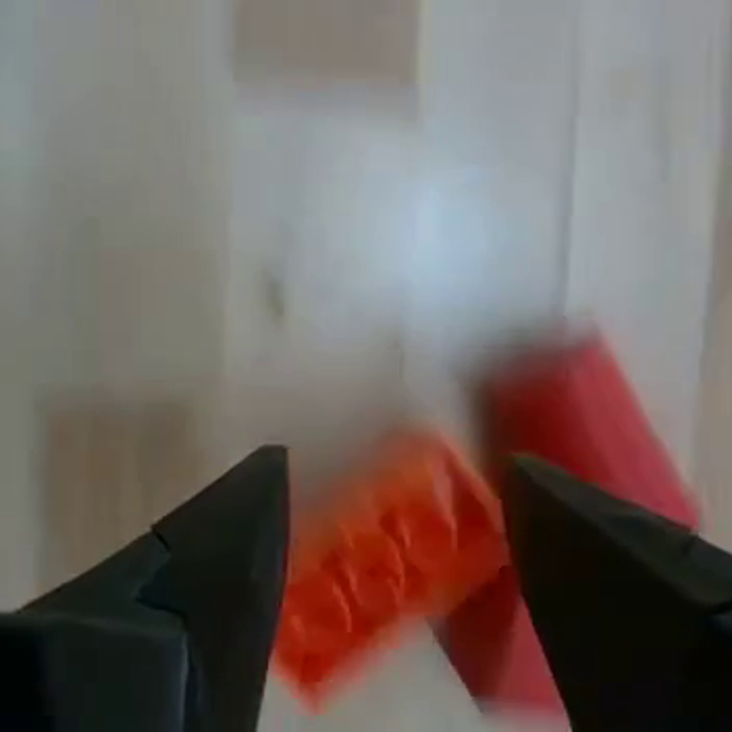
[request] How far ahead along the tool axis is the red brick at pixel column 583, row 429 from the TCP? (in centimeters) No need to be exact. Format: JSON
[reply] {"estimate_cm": 5}
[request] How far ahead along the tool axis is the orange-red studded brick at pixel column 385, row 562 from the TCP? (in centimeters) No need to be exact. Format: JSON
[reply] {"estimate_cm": 4}
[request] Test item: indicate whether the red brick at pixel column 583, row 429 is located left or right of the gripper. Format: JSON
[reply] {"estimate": "right"}
